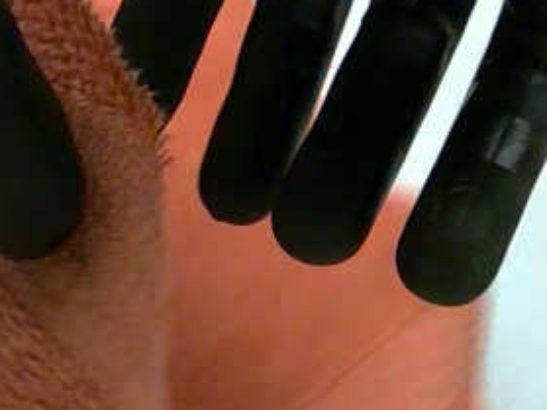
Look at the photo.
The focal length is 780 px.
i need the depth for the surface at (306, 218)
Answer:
about 12.8 centimetres
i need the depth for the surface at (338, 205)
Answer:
about 12.7 centimetres
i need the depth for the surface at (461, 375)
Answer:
about 32.3 centimetres
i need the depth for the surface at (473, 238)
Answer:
about 11.6 centimetres
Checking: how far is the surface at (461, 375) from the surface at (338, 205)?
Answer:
about 21.9 centimetres
